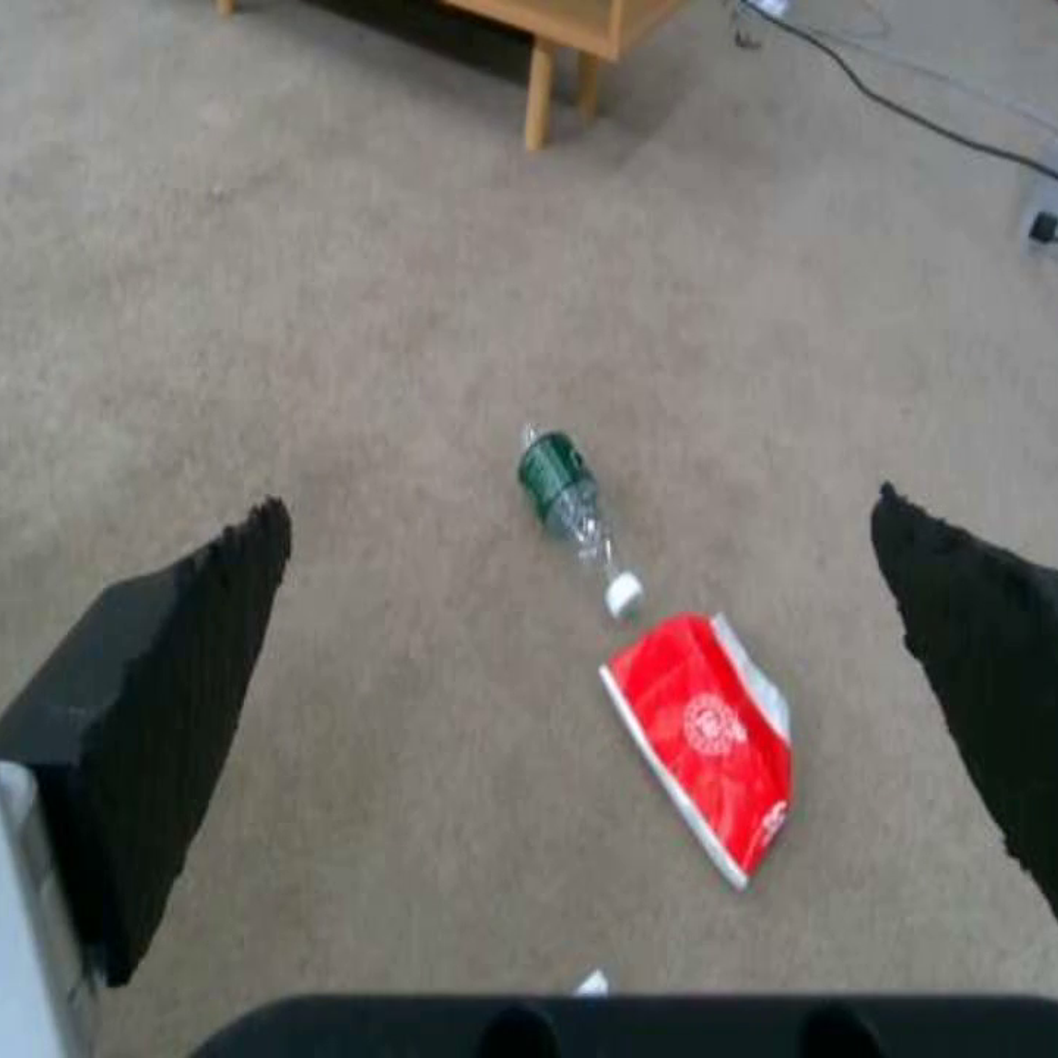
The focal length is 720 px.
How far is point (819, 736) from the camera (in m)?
0.60
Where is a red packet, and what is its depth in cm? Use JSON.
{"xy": [704, 714], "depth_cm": 56.2}
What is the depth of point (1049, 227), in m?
1.09
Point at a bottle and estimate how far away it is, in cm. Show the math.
Location: (553, 472)
Edges: (551, 534), (601, 507)
Size in the image = √((601 - 551)² + (534 - 507)²) = 57 px
Real size ≈ 5.4 cm
Depth = focal length × real size / size in the image = 720 × 5.4 / 57 = 68.2 cm
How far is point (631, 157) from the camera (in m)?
1.18
